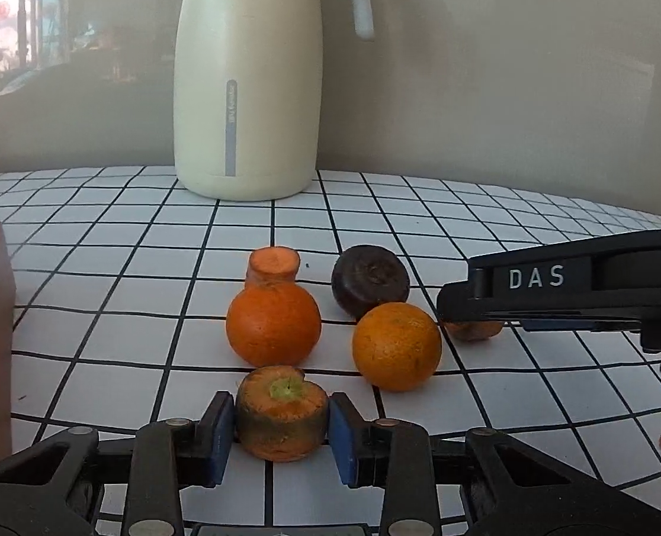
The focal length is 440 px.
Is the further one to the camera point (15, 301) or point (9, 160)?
point (9, 160)

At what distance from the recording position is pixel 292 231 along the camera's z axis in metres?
0.327

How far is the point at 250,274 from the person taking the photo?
23.2 centimetres

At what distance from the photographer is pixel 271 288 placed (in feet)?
0.628

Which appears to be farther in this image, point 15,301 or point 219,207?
point 219,207

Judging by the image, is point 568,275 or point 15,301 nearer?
point 568,275

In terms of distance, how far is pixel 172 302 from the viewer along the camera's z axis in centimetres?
23.1

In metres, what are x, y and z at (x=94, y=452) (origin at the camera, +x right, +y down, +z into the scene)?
(-0.050, 0.039, 0.079)

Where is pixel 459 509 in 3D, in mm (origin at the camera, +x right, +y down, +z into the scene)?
(48, 85, 136)

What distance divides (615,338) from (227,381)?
0.793ft

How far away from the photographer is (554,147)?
0.514m

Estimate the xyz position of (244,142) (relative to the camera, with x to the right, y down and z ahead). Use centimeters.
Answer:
(-6.6, -10.0, 33.7)

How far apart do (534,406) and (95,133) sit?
19.85 inches

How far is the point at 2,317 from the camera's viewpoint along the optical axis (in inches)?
6.58

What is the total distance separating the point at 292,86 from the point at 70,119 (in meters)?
0.290

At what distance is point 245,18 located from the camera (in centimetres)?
29.8

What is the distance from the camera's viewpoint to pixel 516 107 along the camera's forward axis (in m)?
0.486

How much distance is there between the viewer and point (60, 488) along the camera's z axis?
0.060 metres

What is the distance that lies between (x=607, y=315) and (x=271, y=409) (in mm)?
112

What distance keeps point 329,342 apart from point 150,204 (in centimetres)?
22.1

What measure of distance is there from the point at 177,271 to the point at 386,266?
125 mm

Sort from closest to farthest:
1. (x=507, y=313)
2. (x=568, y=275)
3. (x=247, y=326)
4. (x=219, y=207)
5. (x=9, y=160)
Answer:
(x=568, y=275), (x=507, y=313), (x=247, y=326), (x=219, y=207), (x=9, y=160)

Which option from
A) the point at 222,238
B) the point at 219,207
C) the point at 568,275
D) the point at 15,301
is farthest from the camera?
the point at 219,207
